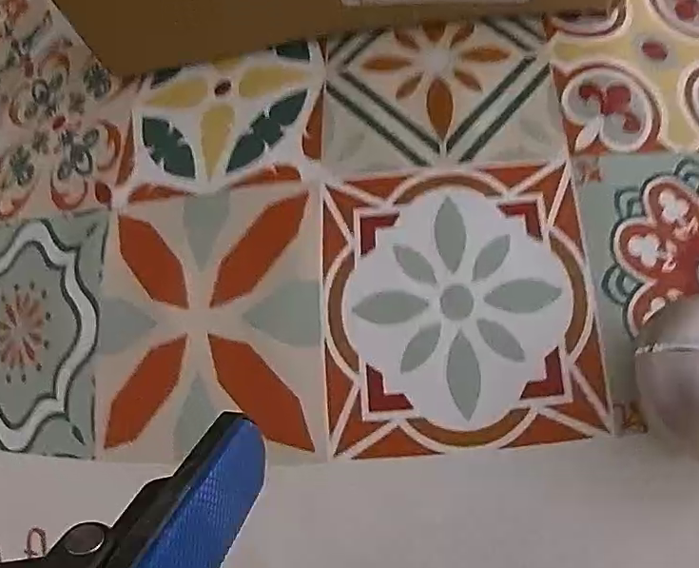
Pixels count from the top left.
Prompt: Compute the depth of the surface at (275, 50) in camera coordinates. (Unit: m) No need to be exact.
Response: 0.24 m from the camera.

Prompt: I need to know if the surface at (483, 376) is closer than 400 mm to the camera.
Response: yes

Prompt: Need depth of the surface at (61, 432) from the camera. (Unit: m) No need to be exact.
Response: The depth is 0.21 m.

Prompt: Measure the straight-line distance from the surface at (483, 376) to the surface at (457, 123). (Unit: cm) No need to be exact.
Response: 9 cm

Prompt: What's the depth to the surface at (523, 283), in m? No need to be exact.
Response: The surface at (523, 283) sits about 0.19 m away.

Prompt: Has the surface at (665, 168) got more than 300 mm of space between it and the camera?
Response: no

